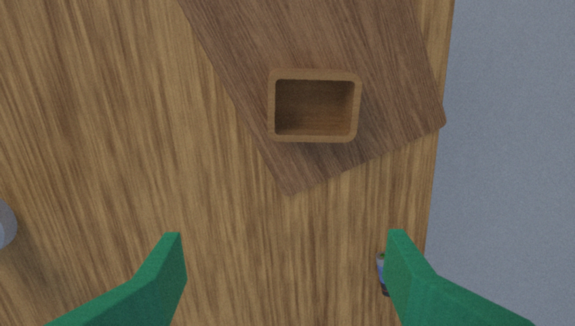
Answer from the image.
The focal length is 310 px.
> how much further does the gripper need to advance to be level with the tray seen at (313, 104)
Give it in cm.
24.6 centimetres
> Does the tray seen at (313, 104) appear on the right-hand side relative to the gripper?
yes
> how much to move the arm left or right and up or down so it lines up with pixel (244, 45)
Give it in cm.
left: 4.0 centimetres, up: 6.6 centimetres
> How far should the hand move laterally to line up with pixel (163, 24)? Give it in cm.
left: 12.0 centimetres
